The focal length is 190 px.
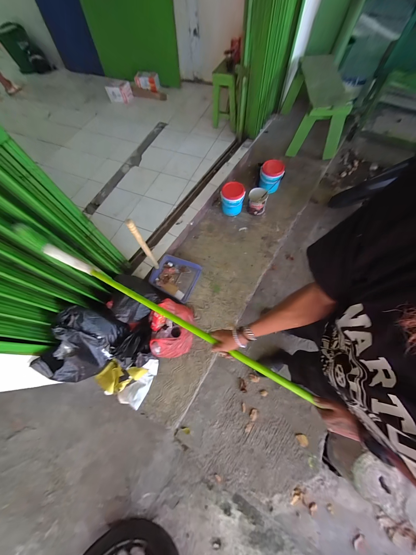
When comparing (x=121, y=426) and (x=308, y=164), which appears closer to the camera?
(x=121, y=426)

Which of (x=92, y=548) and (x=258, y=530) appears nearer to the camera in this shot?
(x=92, y=548)

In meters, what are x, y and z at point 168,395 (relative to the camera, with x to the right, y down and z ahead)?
(-0.234, 0.701, 1.140)

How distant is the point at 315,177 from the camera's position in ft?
5.54

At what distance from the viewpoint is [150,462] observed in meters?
1.04

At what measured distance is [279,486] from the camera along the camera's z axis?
3.341 ft

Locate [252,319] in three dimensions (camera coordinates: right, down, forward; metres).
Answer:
(0.304, 0.290, 1.321)

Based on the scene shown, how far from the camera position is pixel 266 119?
6.484 ft

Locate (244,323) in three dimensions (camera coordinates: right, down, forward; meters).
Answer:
(0.243, 0.308, 1.299)

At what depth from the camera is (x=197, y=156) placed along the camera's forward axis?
1790mm

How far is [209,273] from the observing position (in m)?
1.43

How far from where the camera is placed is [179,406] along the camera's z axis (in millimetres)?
1124

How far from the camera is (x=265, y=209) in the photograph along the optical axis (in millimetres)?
1590

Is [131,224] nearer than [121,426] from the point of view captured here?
Yes

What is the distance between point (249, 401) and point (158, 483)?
64.1 cm

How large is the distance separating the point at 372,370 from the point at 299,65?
2433 mm

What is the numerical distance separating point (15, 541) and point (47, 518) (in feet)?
0.41

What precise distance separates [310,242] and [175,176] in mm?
1250

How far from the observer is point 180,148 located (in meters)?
1.82

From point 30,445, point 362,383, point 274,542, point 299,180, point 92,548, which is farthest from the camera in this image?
point 299,180

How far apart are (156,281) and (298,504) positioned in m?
1.50

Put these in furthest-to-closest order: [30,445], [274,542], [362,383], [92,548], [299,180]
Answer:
[299,180] > [30,445] > [274,542] > [92,548] > [362,383]

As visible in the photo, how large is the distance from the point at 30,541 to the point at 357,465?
162.5 centimetres
